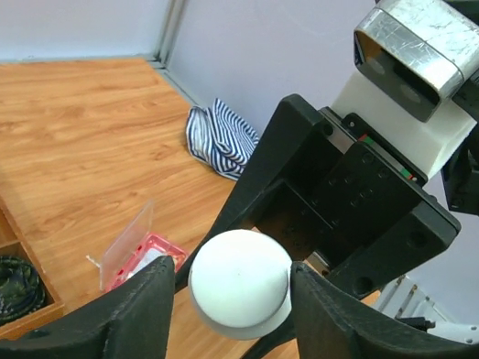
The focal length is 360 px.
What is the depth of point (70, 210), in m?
0.475
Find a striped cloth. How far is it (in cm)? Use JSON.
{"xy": [223, 141], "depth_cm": 65.7}
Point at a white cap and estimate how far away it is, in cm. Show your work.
Pixel: (239, 272)
Endpoints: (239, 339), (241, 230)
Span in the image = sqrt((241 - 239)^2 + (339 - 230)^2) = 109 px
True span: about 4.6 cm
Distance from the camera = focal length * true span / span in the image = 360 * 4.6 / 109 = 15.2 cm
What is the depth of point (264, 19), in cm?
68.9
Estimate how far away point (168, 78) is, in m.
0.829
